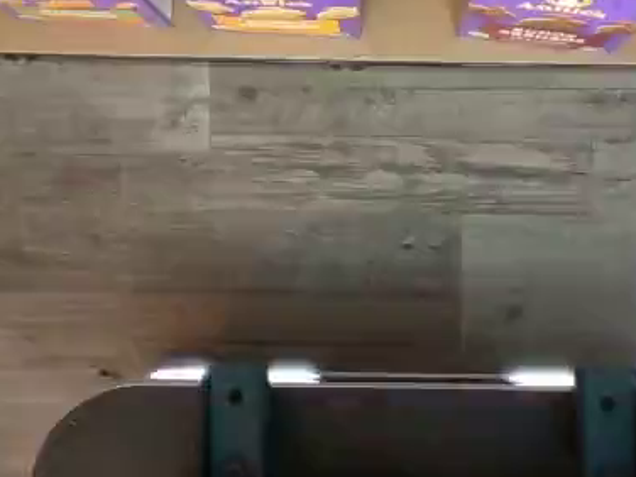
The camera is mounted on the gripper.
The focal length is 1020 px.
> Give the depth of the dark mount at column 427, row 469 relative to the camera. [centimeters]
~65.2 centimeters
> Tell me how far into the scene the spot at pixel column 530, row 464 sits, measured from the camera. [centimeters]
~64.9 centimeters
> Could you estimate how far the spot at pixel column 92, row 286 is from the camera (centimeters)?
~100.2 centimeters
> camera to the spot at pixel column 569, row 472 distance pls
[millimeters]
~648 millimeters
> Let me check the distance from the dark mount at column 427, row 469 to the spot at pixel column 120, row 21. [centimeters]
~49.2 centimeters
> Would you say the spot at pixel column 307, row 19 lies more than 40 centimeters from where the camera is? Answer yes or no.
yes
